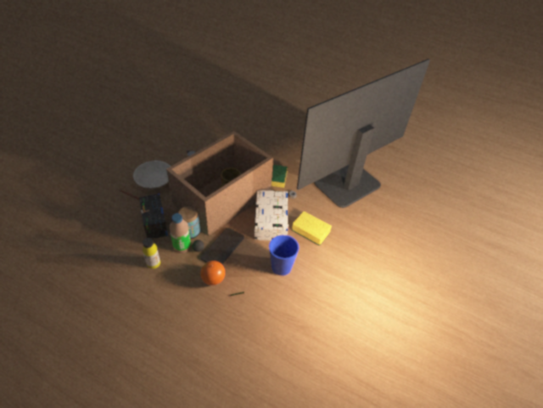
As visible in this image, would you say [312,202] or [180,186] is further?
[312,202]

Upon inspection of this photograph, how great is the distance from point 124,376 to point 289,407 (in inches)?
17.28

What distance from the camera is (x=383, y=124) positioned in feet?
4.935

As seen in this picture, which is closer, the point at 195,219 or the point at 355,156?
the point at 195,219

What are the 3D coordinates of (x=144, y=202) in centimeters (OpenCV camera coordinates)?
(-42.5, -0.4, 142.4)

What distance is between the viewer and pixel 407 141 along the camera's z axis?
1834 mm

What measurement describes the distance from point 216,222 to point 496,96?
1584mm

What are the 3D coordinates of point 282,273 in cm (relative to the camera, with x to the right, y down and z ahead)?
(3.6, 21.6, 133.1)

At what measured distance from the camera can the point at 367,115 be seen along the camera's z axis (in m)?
1.399

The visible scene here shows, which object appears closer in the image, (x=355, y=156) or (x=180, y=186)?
(x=180, y=186)

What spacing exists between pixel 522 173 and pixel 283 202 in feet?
3.340

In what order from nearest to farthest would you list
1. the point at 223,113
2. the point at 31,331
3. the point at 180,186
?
the point at 31,331, the point at 180,186, the point at 223,113

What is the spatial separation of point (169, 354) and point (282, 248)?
0.453 m

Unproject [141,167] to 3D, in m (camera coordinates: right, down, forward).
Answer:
(-0.489, -0.135, 1.598)

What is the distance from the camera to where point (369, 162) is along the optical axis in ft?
5.674

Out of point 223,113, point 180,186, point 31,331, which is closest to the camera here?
point 31,331

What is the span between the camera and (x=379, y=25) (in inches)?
101.51

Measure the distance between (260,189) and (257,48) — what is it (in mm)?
1123

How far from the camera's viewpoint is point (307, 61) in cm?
224.5

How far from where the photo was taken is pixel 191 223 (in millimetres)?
1365

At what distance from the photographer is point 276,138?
180.2cm

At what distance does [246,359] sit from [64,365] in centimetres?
48.2

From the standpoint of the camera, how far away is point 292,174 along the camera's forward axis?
166.0 cm
